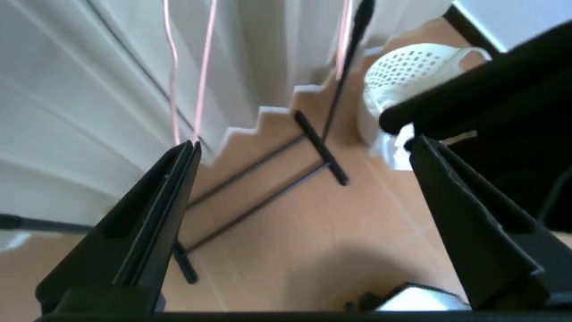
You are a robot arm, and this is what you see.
Pixel (x=284, y=214) sits 1.24 m from the camera.
Pixel (x=427, y=74) sits 1.24 m from the camera.
Pixel (x=381, y=27) sits 1.25 m from the camera.
Pixel (x=418, y=263) sits 1.16 m from the camera.
Pixel (x=399, y=282) sits 1.14 m from the camera.
Pixel (x=353, y=119) sits 1.37 m from the camera.
Between pixel (x=427, y=74) and pixel (x=403, y=63), the distance is 0.12 m.
distance from pixel (x=399, y=282) to pixel (x=284, y=214) is roughly 0.53 m
